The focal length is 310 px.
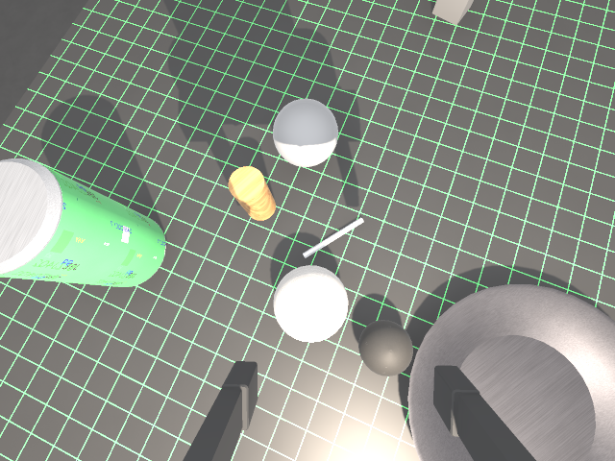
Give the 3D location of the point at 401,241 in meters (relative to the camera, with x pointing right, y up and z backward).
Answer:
(0.082, -0.010, -0.271)

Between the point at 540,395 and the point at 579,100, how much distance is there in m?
0.270

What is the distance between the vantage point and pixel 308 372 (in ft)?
0.820

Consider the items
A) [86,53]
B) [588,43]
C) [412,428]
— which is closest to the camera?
[412,428]

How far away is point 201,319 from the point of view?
0.264 metres

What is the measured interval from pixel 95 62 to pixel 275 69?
0.197 m

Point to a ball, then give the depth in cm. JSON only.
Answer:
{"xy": [310, 303], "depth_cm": 20.7}

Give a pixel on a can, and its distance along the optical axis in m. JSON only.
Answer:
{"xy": [71, 231], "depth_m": 0.174}

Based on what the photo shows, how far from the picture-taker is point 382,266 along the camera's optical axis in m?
0.267

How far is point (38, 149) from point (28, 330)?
0.177m

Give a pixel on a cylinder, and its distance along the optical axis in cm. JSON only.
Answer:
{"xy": [252, 192], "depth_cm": 22.8}

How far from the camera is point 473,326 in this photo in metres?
0.241

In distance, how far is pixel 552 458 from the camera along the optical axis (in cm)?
22.4

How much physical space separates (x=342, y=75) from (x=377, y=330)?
24.8 centimetres

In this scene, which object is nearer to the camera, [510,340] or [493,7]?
[510,340]

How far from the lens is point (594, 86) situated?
11.67 inches

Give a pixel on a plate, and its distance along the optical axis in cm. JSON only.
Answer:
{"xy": [523, 373], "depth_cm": 23.8}

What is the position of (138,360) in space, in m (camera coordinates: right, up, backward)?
(-0.142, -0.109, -0.259)

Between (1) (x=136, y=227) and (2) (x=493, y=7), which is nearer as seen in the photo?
(1) (x=136, y=227)

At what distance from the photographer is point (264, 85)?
12.42 inches

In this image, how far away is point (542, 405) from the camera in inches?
9.15
